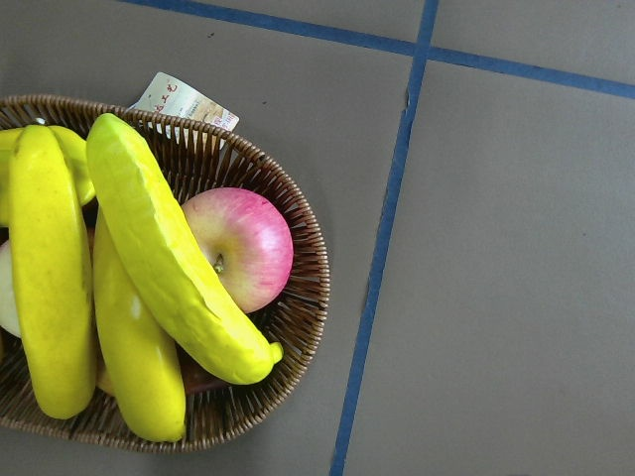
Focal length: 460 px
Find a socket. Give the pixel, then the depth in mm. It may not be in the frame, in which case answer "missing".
missing
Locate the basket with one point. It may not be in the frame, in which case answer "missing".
(306, 292)
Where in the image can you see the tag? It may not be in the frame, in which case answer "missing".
(184, 102)
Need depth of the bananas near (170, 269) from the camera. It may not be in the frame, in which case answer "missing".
Roughly 235 mm
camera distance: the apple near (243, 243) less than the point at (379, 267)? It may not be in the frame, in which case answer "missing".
Yes
